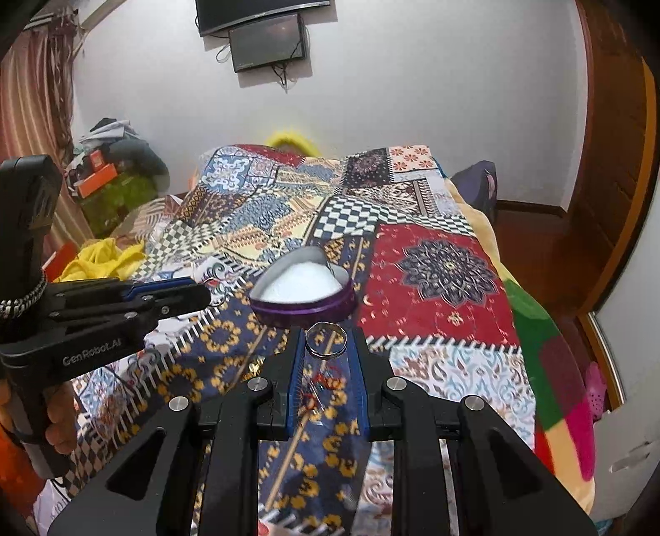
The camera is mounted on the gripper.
What's the distance from my viewpoint to the spot at pixel (x=138, y=286), in metres? Its depth is about 0.142 metres.
the depth at the spot at pixel (x=163, y=213), in metres? Depth: 0.923 metres.
Report the depth value at the spot at pixel (x=103, y=323). In metres, please. It's 0.082 metres away.
Measured from the camera, is the spot at pixel (x=285, y=117) farther than the spot at pixel (x=398, y=344)? Yes.
From the camera's point of view, is the spot at pixel (x=434, y=340) or the spot at pixel (x=302, y=151) farther away? The more distant is the spot at pixel (x=302, y=151).
Now find how far the spot at pixel (x=138, y=286) is from the spot at pixel (x=302, y=151). In metres, please. It comes to 1.402 metres.
